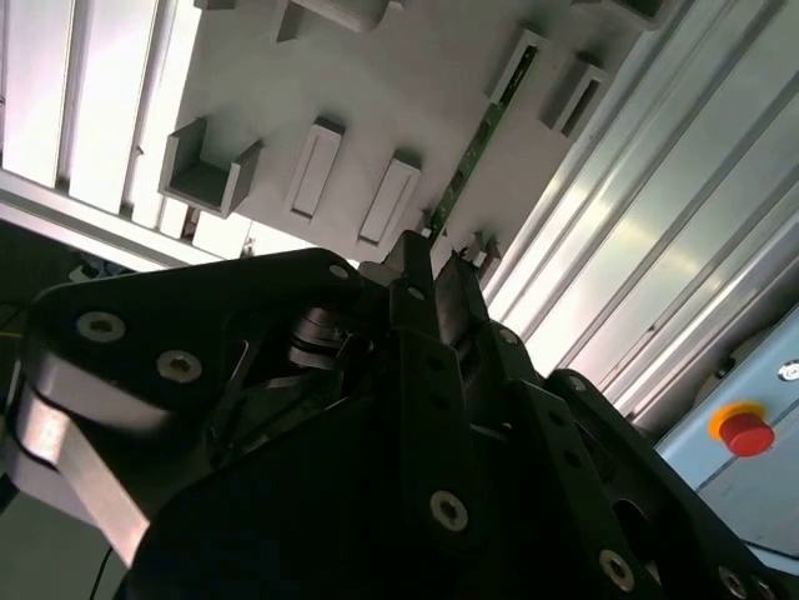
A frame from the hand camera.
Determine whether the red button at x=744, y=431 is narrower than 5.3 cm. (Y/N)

Y

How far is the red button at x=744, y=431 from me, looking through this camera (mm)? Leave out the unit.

318

